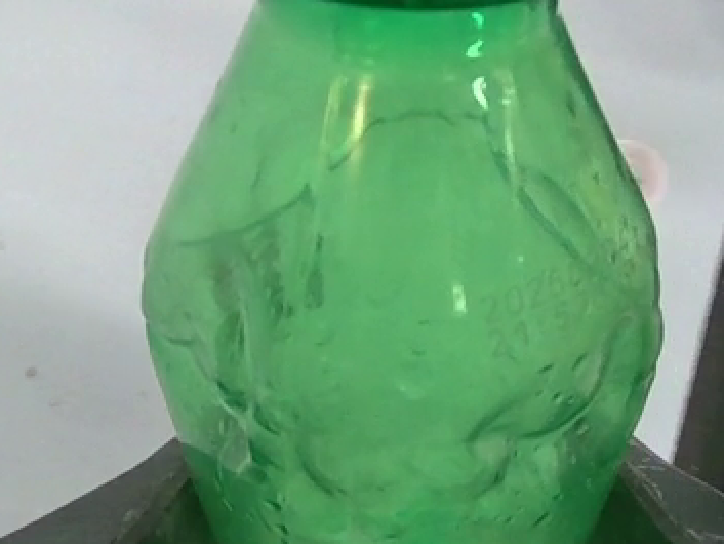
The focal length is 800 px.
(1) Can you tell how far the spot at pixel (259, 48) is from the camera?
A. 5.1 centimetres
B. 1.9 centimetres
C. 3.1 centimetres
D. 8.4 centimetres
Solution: D.
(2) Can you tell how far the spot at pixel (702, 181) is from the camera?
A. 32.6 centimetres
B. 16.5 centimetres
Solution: A.
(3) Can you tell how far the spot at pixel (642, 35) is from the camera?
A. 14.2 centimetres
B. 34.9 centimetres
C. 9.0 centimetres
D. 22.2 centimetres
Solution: B.
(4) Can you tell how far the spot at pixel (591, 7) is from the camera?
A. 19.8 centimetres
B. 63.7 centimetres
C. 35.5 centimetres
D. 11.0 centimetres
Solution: C.
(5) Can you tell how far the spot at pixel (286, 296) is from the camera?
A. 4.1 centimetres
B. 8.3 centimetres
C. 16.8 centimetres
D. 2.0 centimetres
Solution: B.
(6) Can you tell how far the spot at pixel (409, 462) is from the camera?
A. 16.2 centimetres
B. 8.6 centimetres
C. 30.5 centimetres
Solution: B.
